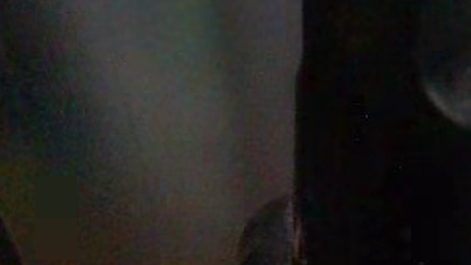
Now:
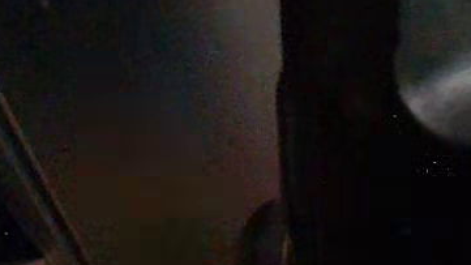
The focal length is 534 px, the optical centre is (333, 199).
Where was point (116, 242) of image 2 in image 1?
out of view
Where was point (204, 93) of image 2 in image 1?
[124, 164]
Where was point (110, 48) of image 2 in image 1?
[61, 137]
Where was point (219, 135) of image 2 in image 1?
[136, 194]
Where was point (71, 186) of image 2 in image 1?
[29, 242]
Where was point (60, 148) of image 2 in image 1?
[23, 213]
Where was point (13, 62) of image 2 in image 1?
out of view
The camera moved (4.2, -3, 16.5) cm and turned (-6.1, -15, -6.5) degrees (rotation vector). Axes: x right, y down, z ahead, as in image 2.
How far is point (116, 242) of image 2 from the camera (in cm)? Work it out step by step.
Match in image 1: out of view, so can't triangulate
Depth ≈ 41.8 cm
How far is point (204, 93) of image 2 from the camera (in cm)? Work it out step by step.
Match in image 1: (124, 164)
Lens distortion: small
Corrected for the turn = (124, 164) rotated by (6.1, 15, 6.5) degrees = (279, 95)
Parallax in x = 279 − 204 = 75 px
Pixels from centre = 279 − 333 = -54 px
Depth = (focal length × move right − pixels from centre × move ahead) ÷ parallax = (534 × 4.2 − (-54) × 16.5) ÷ 75 = (2242.8 − (-891)) ÷ 75 = 3133.8 ÷ 75 = 41.8 cm
